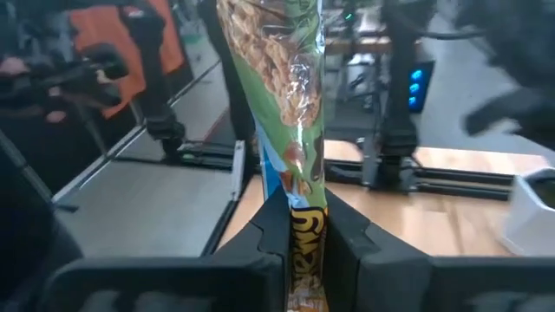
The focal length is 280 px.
**Question:** Please determine how far apart pixel (67, 157) and the held bar at pixel (295, 130) are. Write numbers in words.
**Answer:** Two hundred sixty-six centimetres.

